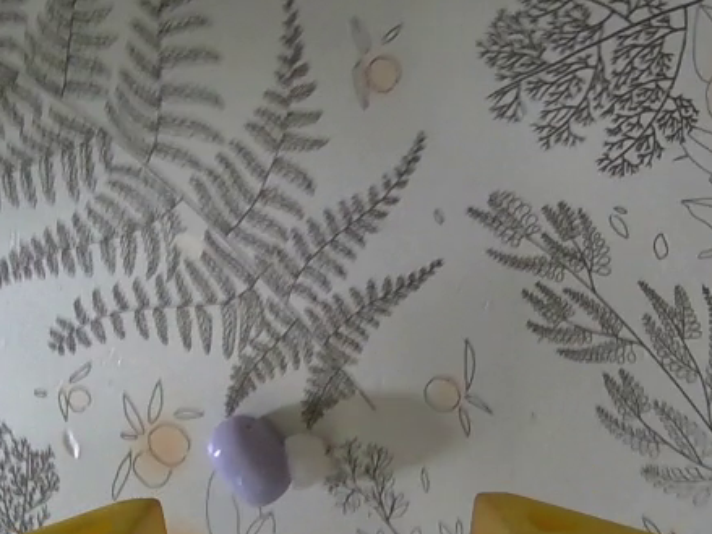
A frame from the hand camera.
<question>Depth of the spot at (549,190) from the viewer in centimeters?</question>
<answer>approx. 14.4 centimetres</answer>
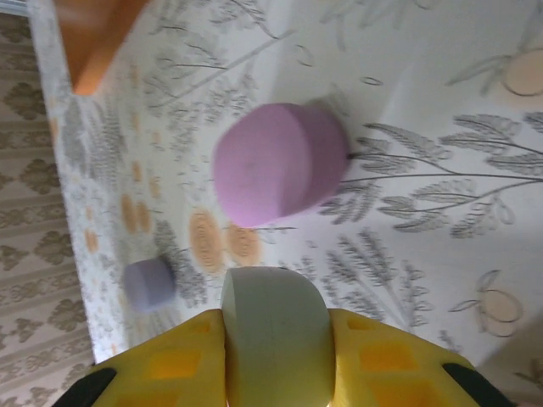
<question>Depth of the spot at (515,235) from the viewer in centimeters?</question>
<answer>approx. 8.4 centimetres</answer>
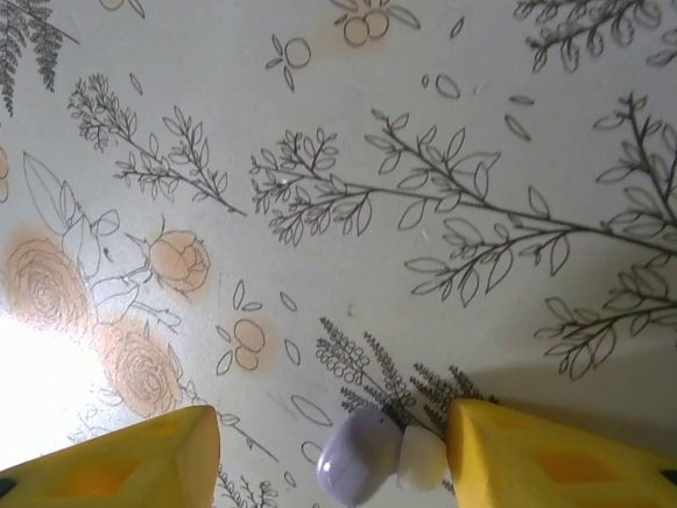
<question>Depth of the spot at (537,146) from the viewer in centimeters?</question>
<answer>approx. 7.7 centimetres</answer>
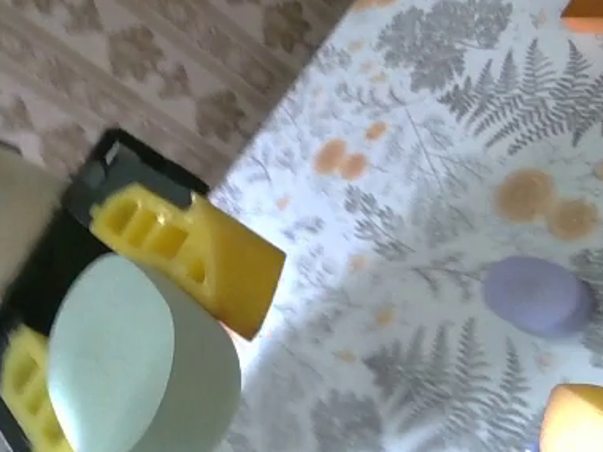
<question>Depth of the spot at (310,203) from the viewer in centimeters?</question>
<answer>approx. 60.4 centimetres</answer>
